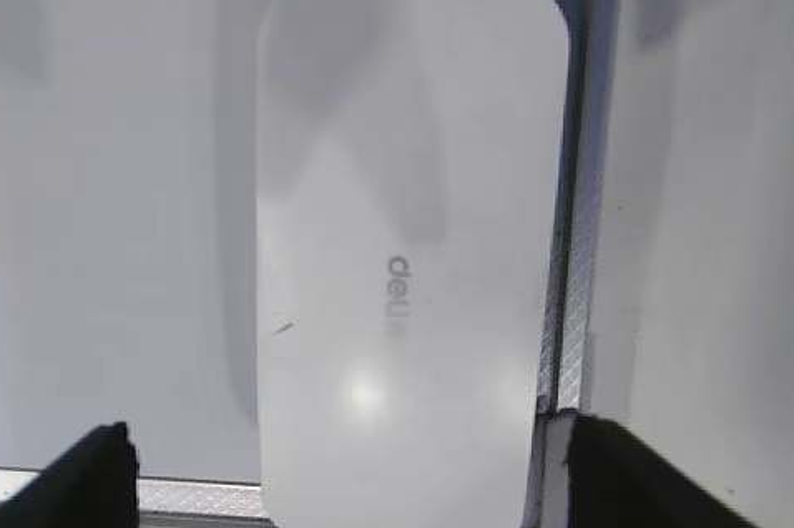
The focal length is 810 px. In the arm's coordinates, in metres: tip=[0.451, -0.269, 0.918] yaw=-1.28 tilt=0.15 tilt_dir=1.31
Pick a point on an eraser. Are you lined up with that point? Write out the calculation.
Eraser: pixel (407, 256)
Going straight down, the gripper lands at: (376, 327)
Gap right in the image ~ 0.006 m
Gap up in the image ~ 0.016 m
Image right, in the arm's axes = (cos(yaw), sin(yaw)) = (cos(-1.28), sin(-1.28)) = (0.287, -0.958)
Image up, in the arm's axes = (-sin(yaw), cos(yaw)) = (0.958, 0.287)
Move = gap right * image right + gap up * image up = 0.006 * (0.287, -0.958) + 0.016 * (0.958, 0.287) = (0.017, -0.001) m
New position = tip + move = (0.451, -0.269) + (0.017, -0.001) = (0.468, -0.270) m
Length of the move = sqrt(0.017**2 + (-0.001)**2) = 0.017 m
Lined up (within 0.02 m)? 0.017 < 0.02, so yes
